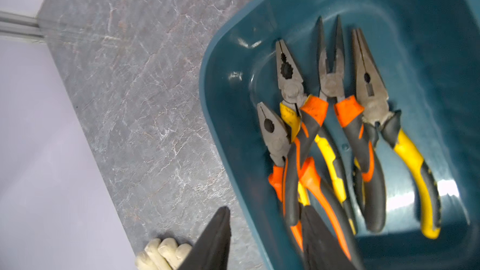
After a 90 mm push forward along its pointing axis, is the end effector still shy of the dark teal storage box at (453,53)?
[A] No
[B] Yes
A
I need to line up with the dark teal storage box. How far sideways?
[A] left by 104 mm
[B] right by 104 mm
B
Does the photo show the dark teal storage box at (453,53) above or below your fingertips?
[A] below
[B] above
B
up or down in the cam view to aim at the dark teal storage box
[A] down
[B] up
B
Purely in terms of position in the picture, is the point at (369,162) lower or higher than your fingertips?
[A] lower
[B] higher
B
